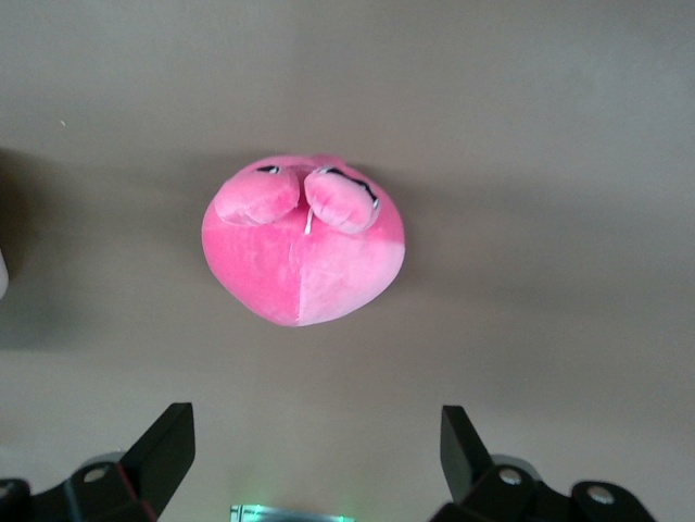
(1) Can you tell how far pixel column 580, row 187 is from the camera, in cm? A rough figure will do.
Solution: 44 cm
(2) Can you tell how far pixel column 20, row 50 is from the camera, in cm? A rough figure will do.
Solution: 39 cm
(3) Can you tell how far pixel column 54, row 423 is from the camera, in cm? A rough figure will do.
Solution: 58 cm
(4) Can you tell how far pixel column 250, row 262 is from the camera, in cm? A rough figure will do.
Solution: 34 cm
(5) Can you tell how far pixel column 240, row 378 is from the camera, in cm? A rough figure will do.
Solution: 54 cm
